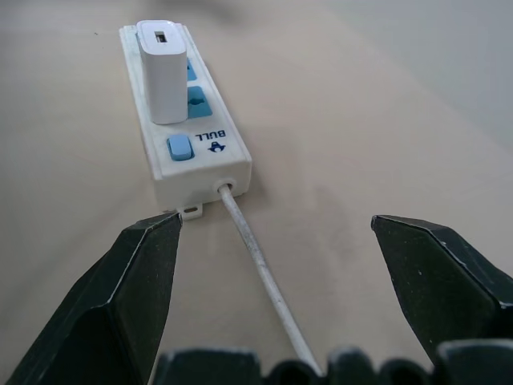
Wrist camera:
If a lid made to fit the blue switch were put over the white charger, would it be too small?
yes
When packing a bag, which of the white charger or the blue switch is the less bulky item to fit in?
the blue switch
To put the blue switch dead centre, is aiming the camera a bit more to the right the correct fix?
no
